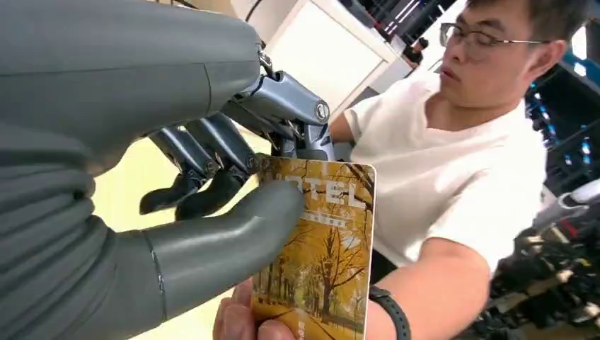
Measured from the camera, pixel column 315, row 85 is 51.1 centimetres away.
